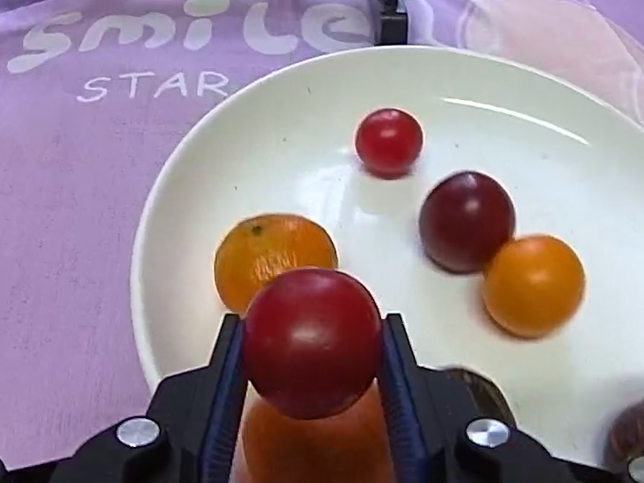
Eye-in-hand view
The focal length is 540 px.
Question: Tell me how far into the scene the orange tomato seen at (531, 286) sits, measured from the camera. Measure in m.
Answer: Approximately 0.18 metres.

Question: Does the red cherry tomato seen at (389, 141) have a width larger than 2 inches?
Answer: no

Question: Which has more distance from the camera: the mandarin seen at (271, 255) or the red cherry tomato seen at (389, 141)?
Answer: It would be the red cherry tomato.

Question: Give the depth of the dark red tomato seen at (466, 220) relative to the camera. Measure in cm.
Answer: Roughly 20 centimetres from the viewpoint.

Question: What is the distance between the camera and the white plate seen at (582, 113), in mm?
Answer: I'd estimate 256 millimetres.

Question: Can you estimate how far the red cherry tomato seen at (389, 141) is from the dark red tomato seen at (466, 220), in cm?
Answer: Roughly 6 centimetres in a straight line.

